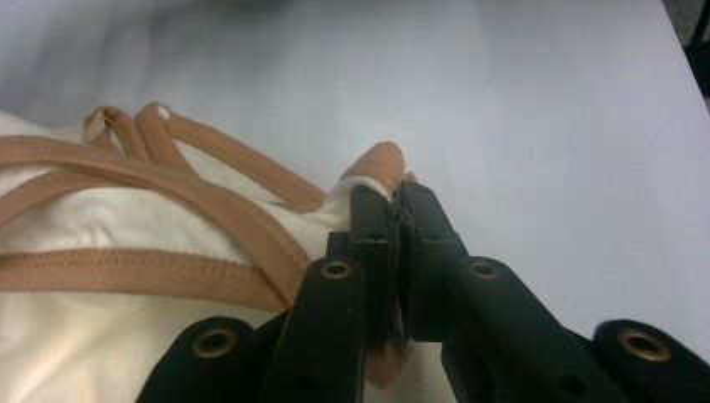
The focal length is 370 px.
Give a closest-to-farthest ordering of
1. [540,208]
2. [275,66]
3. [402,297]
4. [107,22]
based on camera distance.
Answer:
[402,297]
[540,208]
[275,66]
[107,22]

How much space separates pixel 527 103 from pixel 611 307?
84 millimetres

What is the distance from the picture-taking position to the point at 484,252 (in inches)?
5.25

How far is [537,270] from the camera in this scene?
0.425 feet

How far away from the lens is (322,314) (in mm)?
60

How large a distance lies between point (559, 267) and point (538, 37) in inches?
4.05

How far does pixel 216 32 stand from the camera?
0.183 metres

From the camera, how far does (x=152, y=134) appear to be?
170mm

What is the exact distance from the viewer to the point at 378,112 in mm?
158

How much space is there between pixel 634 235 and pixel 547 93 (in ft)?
0.213

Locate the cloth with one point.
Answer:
(123, 235)

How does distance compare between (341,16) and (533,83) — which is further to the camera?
(341,16)

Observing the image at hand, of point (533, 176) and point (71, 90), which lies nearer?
point (533, 176)

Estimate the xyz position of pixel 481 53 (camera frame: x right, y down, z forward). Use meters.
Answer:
(0.057, -0.066, 0.163)

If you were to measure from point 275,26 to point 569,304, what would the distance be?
0.575ft

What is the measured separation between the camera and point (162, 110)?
17.1 cm

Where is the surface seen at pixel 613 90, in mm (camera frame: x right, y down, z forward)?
(107, -46, 151)

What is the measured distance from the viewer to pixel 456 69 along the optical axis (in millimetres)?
161
